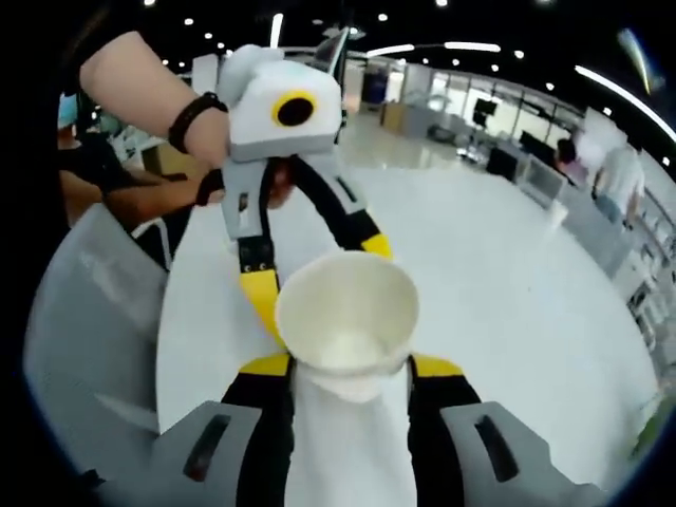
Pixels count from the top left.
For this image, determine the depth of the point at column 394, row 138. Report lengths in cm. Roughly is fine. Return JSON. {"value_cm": 424}
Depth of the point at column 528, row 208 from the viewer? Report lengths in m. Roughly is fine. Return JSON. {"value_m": 0.61}
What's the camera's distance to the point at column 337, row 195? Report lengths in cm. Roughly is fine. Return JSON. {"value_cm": 15}
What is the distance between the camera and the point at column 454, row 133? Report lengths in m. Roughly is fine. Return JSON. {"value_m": 4.08}
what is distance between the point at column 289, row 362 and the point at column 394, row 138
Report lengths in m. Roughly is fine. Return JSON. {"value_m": 4.98}
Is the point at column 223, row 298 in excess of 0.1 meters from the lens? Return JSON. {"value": true}
